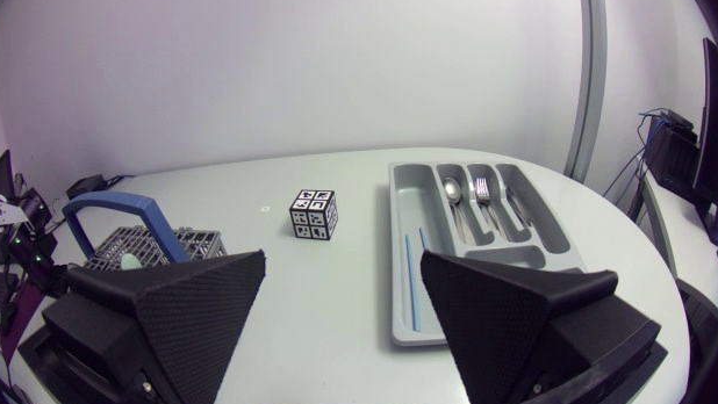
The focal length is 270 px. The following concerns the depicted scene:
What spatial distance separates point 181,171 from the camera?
74.2 centimetres

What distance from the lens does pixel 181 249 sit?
19.4 centimetres

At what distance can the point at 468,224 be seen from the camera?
0.43 meters

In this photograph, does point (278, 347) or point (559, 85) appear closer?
point (278, 347)

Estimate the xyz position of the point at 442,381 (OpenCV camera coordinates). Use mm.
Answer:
(90, 190, 222)

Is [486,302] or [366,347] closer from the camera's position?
[486,302]

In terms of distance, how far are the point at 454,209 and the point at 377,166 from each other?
0.803ft

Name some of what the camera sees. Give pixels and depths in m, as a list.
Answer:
- thin blue stick (411, 278): 0.350 m

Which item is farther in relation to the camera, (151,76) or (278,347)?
(151,76)

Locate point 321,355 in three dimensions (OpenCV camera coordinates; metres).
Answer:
(-0.041, 0.176, 0.262)

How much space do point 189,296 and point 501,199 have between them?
1.630 feet

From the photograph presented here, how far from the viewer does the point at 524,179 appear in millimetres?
452

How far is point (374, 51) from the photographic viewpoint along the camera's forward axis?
23.56 inches

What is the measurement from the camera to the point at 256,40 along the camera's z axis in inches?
22.04

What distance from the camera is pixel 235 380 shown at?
0.744ft

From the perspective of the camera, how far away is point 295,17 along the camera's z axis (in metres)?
0.54

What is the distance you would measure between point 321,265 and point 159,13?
843 millimetres

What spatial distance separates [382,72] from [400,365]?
25.35 inches
